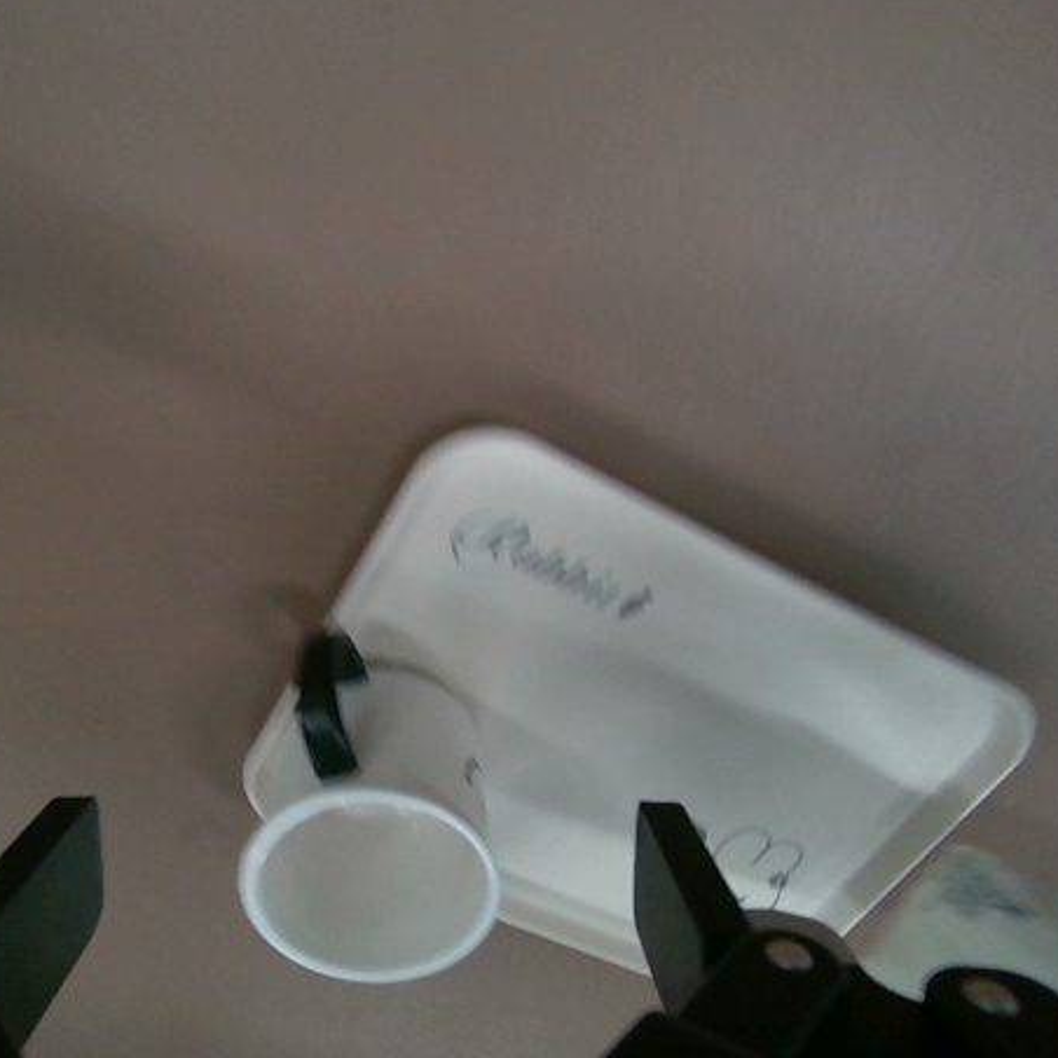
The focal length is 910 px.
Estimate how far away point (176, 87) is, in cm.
30.0
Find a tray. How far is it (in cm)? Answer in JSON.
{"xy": [637, 661], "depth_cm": 38.9}
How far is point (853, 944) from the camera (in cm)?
46.1
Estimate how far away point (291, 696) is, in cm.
39.1
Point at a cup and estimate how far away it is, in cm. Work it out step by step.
Location: (366, 876)
Opposite edges: (340, 977), (433, 682)
Apparent size = √((433 − 340)² + (977 − 682)²) = 309 px
Real size ≈ 11.9 cm
Depth = focal length × real size ÷ apparent size = 910 × 11.9 ÷ 309 = 35.0 cm
